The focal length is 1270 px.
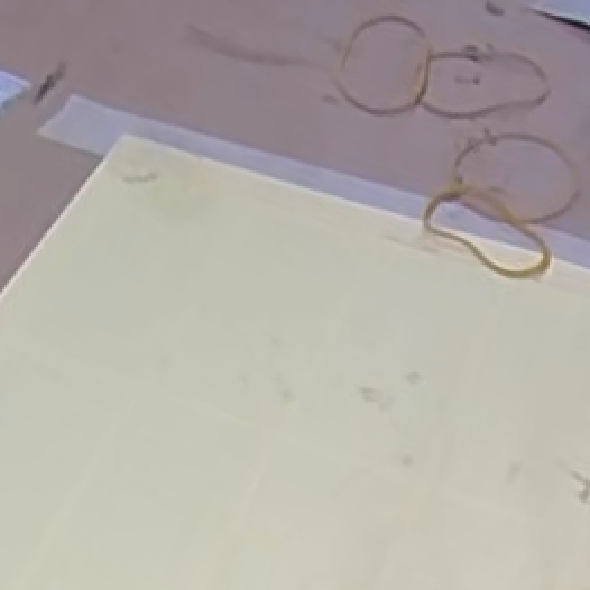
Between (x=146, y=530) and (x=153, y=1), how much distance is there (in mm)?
236

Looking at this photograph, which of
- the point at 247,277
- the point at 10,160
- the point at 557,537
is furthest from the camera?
the point at 10,160

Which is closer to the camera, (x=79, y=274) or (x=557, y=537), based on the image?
(x=557, y=537)

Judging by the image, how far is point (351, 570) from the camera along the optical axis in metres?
0.37

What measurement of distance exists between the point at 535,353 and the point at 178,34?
20.3 centimetres

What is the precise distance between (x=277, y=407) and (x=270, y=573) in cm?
5.4

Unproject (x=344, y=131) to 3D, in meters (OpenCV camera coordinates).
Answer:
(0.019, -0.062, 0.478)

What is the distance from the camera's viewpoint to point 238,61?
0.50 m

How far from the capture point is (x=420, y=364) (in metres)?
0.41

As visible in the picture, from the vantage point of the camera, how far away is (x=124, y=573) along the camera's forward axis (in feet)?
1.23

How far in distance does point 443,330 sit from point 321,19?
161 millimetres

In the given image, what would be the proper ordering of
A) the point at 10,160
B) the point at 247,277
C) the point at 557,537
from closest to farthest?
the point at 557,537
the point at 247,277
the point at 10,160

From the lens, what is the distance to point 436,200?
0.45 meters

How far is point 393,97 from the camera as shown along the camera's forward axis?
1.604ft

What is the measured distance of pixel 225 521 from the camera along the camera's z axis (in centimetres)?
38.3

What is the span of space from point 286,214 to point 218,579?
137mm

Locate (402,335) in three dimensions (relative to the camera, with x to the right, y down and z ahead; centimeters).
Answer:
(3.5, 1.3, 41.6)

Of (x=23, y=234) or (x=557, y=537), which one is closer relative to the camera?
(x=557, y=537)

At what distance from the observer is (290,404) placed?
15.92 inches

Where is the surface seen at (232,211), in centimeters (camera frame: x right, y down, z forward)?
(-2.2, -3.0, 45.3)

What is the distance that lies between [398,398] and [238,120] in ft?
0.45

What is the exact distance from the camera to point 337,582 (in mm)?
371
